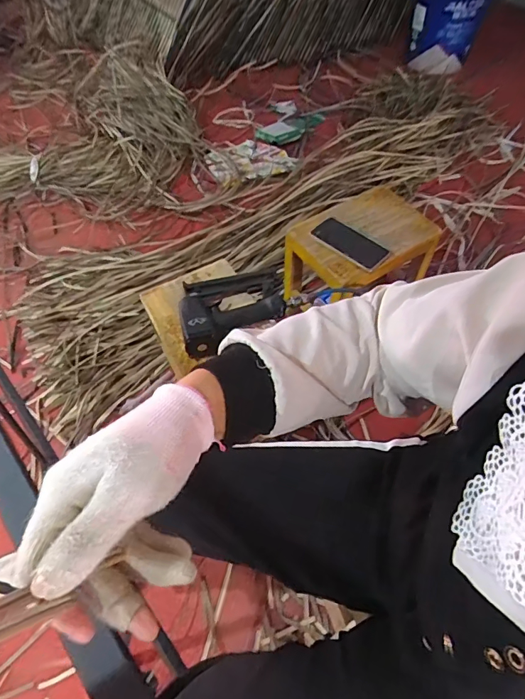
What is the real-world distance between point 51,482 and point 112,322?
37.87 inches

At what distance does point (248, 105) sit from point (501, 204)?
108.6cm

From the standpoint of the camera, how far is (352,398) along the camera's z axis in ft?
1.217

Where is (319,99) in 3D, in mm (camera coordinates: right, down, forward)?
(233, -1028, 1850)

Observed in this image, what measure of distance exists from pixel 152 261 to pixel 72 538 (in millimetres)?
1109

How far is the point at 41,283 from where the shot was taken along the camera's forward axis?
1.255 metres

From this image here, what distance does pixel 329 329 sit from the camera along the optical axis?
34.8 centimetres

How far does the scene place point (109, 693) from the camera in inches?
8.97

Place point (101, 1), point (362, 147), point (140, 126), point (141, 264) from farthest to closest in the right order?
point (101, 1) > point (140, 126) > point (362, 147) > point (141, 264)

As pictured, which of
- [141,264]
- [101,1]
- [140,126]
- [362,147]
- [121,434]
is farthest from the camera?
[101,1]

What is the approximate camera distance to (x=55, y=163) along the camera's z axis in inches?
61.39

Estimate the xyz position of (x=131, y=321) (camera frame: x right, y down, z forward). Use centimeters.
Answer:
(-33.9, -7.2, 113.9)

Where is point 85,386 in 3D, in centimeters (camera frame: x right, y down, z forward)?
(-42.0, 8.7, 104.3)

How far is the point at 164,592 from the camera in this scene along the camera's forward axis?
0.809 m

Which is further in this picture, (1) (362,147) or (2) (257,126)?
(2) (257,126)

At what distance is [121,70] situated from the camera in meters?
1.865

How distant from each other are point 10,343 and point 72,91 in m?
1.490

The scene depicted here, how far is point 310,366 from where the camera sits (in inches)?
13.18

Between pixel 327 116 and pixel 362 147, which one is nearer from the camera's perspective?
pixel 362 147

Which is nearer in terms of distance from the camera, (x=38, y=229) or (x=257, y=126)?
(x=38, y=229)

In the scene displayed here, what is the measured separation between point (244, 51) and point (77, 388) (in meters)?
1.978

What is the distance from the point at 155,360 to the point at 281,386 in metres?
0.819

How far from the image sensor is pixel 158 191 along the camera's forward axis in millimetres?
1446
